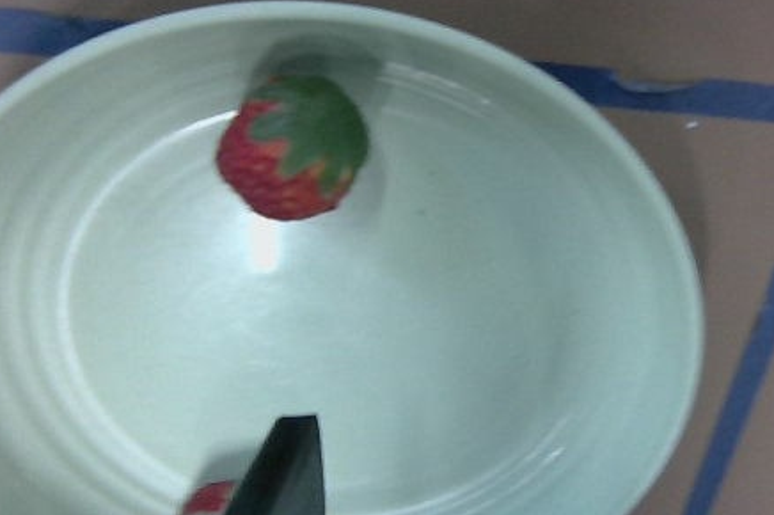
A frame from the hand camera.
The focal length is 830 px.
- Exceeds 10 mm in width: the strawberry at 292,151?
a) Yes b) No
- a)
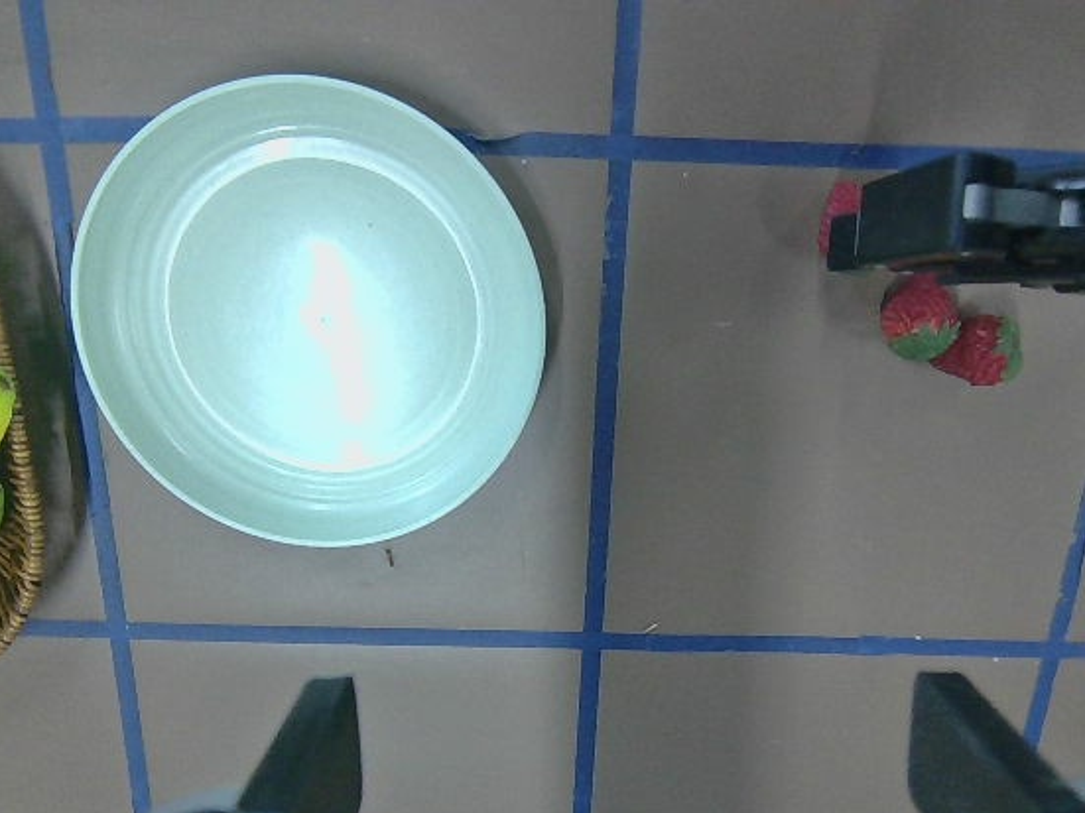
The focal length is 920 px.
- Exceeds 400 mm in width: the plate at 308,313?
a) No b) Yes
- a)
